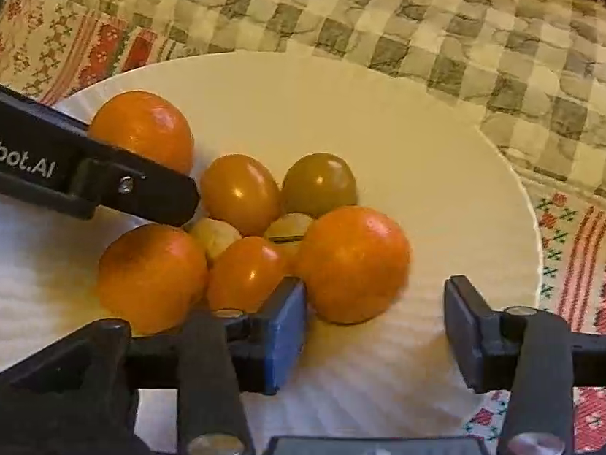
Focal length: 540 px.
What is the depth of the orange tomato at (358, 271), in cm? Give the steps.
True size ≈ 3.7 cm
Opposite edges: (331, 211), (378, 314)
Size in pixels = √((378 - 331)² + (314 - 211)²) = 113 px
Distance from the camera = focal length · true size / size in pixels = 540 · 3.7 / 113 = 17.7 cm
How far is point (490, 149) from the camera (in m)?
0.22
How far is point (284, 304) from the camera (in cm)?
11.3
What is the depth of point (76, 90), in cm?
29.4
